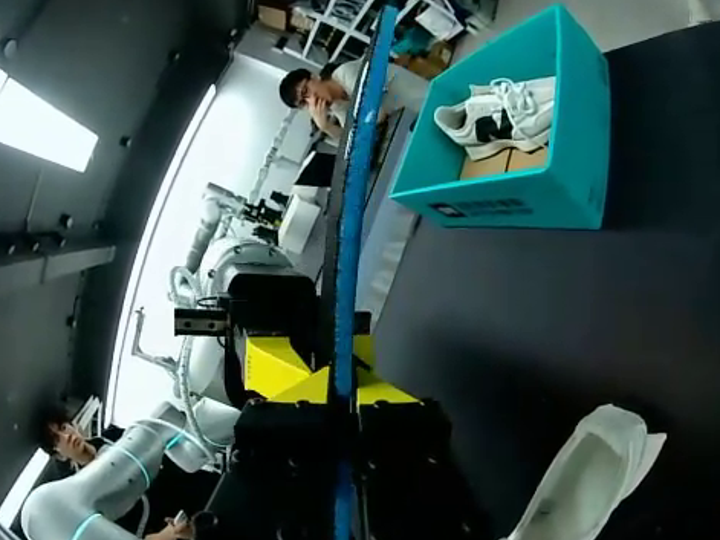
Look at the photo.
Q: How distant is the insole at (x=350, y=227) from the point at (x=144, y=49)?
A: 179.1 in
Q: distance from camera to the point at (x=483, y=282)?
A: 19.6 in
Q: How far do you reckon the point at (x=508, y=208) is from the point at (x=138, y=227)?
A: 189.1 in
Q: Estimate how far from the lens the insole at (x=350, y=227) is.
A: 3.7 in
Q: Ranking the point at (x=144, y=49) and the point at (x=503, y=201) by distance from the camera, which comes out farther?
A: The point at (x=144, y=49)
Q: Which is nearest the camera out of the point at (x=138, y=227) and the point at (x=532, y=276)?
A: The point at (x=532, y=276)
